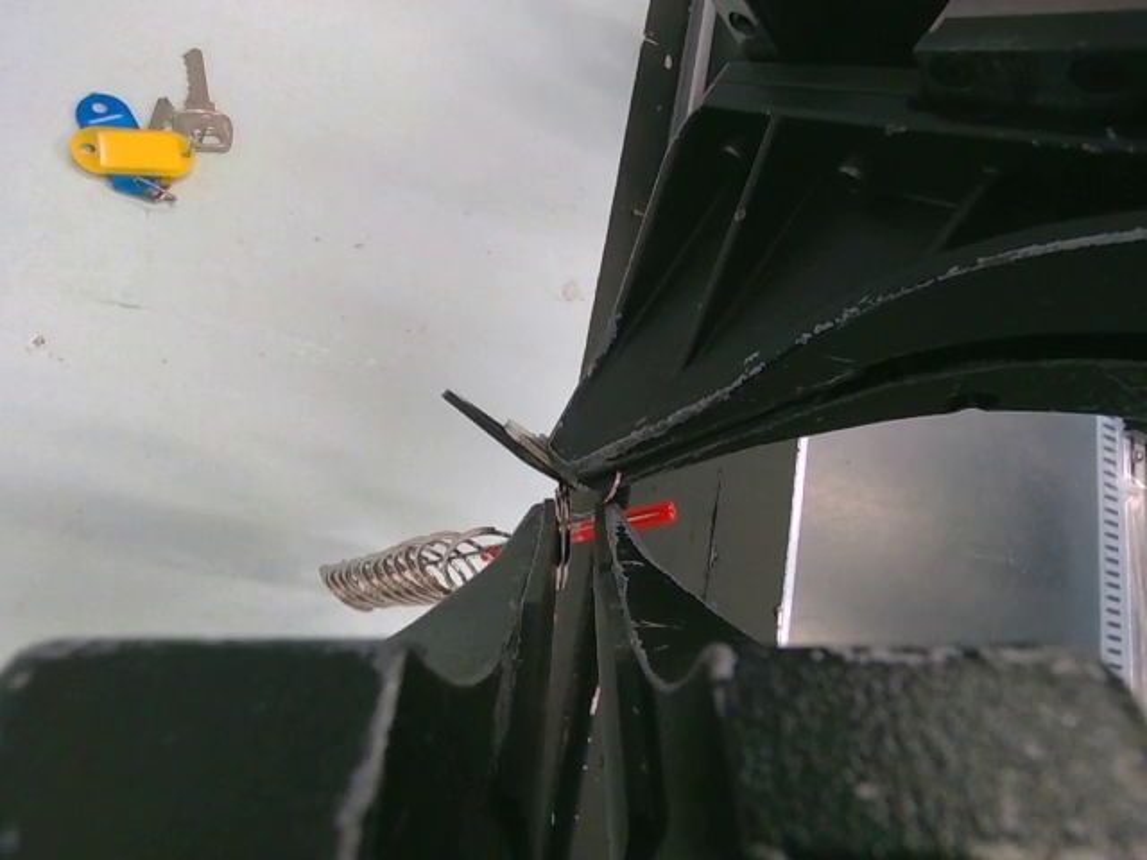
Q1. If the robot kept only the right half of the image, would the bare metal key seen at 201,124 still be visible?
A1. no

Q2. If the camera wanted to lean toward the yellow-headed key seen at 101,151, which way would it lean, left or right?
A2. left

